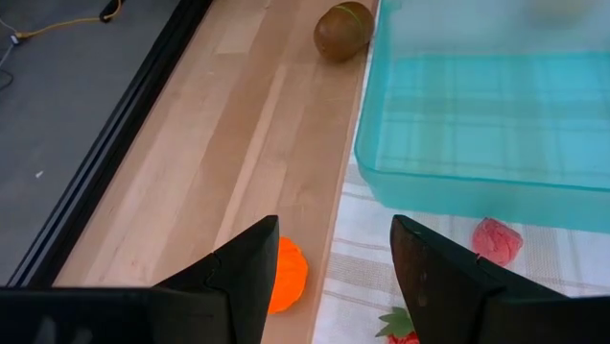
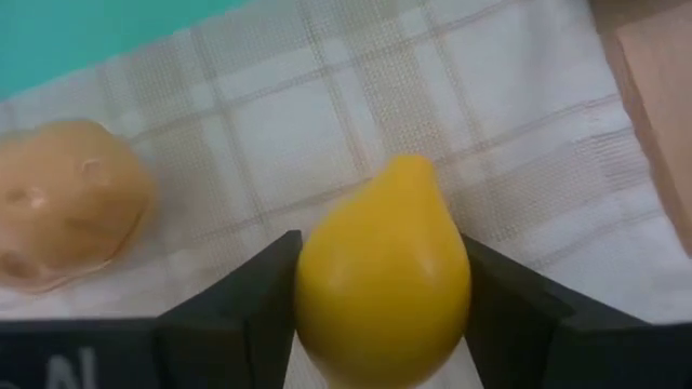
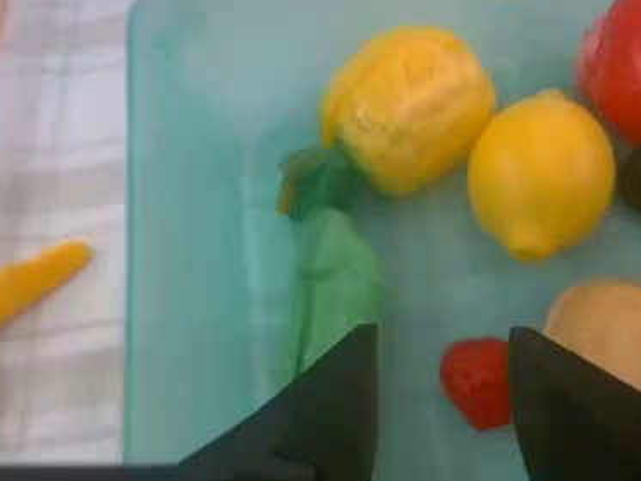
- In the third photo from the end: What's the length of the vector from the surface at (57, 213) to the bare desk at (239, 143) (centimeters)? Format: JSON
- {"estimate_cm": 18.8}
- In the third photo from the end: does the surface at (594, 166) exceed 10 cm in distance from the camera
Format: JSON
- {"estimate": true}
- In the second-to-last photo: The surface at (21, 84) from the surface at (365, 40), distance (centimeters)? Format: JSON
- {"estimate_cm": 12.2}
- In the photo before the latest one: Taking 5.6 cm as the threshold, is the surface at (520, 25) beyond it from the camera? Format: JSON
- {"estimate": true}
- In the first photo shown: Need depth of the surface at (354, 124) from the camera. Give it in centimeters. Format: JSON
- {"estimate_cm": 28.8}
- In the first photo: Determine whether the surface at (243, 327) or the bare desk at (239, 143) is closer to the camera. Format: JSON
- {"estimate": "surface at (243, 327)"}
